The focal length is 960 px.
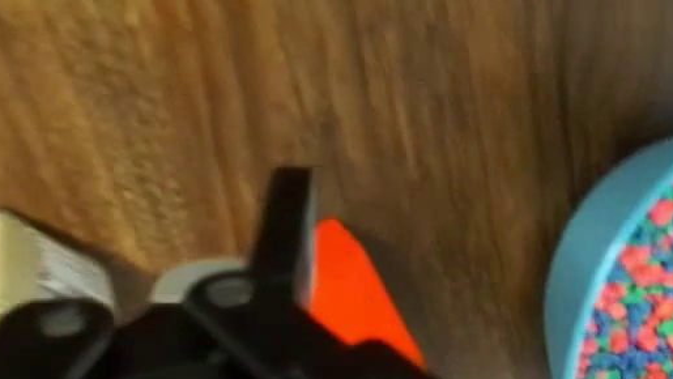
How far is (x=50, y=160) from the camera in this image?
0.294 meters

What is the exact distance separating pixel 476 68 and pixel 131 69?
117 mm

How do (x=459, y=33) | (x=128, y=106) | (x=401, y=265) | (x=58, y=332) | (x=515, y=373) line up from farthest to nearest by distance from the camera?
(x=515, y=373) → (x=401, y=265) → (x=459, y=33) → (x=128, y=106) → (x=58, y=332)

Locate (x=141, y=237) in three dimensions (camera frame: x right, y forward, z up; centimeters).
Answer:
(-6.2, 31.1, -1.5)

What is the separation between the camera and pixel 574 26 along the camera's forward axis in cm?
33.5

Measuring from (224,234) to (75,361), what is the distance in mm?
214

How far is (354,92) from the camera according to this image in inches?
12.52

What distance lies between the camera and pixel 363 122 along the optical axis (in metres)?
0.322

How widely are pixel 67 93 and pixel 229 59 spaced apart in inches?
1.97

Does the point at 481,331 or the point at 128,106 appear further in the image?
the point at 481,331

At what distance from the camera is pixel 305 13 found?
0.304 meters

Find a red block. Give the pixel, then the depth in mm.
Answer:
[358, 293], 319 mm

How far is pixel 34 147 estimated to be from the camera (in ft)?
0.956

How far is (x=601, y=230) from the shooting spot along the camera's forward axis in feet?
1.078

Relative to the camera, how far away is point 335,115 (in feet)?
1.045

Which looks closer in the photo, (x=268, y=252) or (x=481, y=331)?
(x=268, y=252)

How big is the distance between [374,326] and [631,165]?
0.112 m

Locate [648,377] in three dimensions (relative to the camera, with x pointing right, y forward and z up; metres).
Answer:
(0.120, 0.372, -0.072)
